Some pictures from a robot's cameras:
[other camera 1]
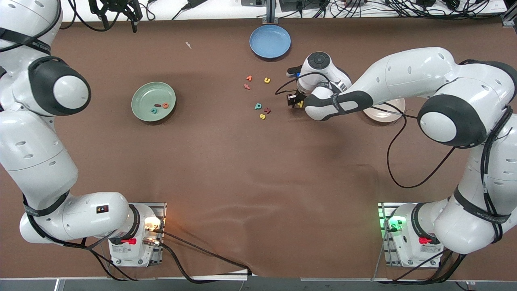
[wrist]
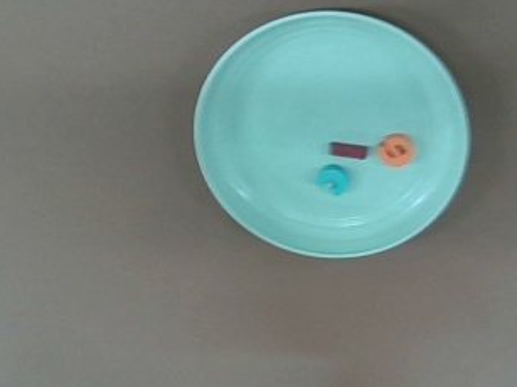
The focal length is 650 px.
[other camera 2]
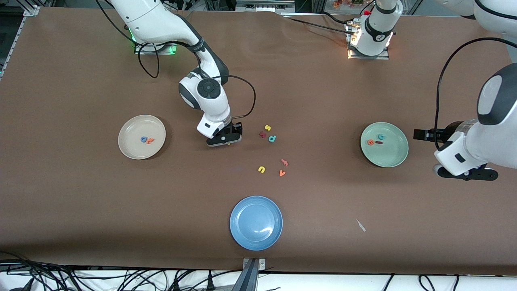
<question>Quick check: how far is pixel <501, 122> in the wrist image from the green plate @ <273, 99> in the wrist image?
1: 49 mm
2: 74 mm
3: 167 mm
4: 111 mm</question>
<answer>3</answer>
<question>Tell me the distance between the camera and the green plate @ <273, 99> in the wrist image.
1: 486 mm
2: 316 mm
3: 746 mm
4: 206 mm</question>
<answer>1</answer>
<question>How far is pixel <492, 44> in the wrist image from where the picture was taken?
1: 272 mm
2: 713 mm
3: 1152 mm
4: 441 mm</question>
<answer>4</answer>
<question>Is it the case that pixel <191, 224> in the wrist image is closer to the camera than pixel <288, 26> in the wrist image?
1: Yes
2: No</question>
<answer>2</answer>
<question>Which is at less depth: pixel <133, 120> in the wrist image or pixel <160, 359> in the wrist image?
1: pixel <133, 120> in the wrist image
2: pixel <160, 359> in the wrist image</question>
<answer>1</answer>
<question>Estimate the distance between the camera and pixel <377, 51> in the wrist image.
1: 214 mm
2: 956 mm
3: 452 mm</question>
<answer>3</answer>
